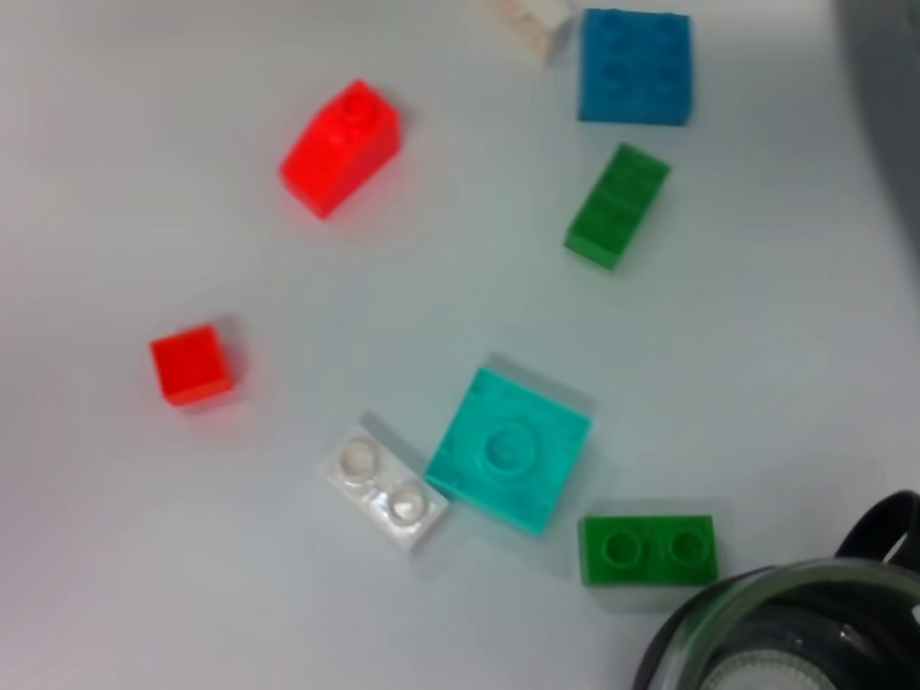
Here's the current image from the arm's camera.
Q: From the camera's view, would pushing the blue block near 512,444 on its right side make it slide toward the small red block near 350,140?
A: yes
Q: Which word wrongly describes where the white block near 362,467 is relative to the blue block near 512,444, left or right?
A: right
